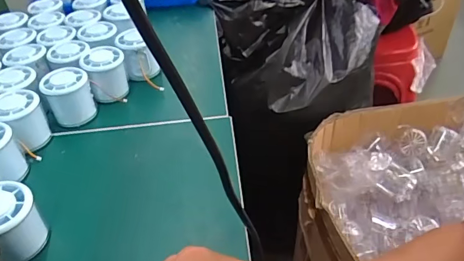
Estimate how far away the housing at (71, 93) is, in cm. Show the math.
Edges: (59, 68), (77, 127)
Real size ≈ 7.9 cm
Size in the image = √((77 − 59)² + (127 − 68)²) = 62 px
Focal length ≈ 400 px
Distance from the camera = focal length × real size ÷ size in the image = 400 × 7.9 ÷ 62 = 51.0 cm
